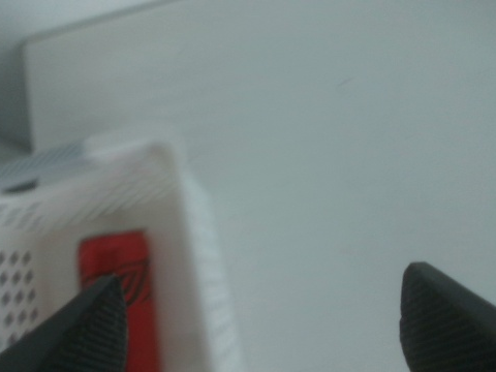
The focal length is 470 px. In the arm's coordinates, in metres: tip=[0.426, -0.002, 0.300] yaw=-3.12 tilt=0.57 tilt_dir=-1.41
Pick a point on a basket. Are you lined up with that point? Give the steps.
Basket: pixel (1, 236)
Going straight down, the gripper lands at: (289, 288)
Gap right in the image ≈ -0.204 m
Gap up in the image ≈ 0.043 m
Image right, in the arm's axes = (cos(yaw), sin(yaw)) = (cos(-3.12), sin(-3.12)) = (-1.000, -0.022)
Image up, in the arm's axes = (-sin(yaw), cos(yaw)) = (0.022, -1.000)
Move = gap right × image right + gap up × image up = -0.204 × (-1.000, -0.022) + 0.043 × (0.022, -1.000) = (0.205, -0.039) m
Goal = tip + move = (0.426, -0.002) + (0.205, -0.039) = (0.631, -0.041) m
Length of the move = √(0.205² + (-0.039)²) = 0.209 m
Lined up (within 0.02 m)? 0.209 ≥ 0.02, so no
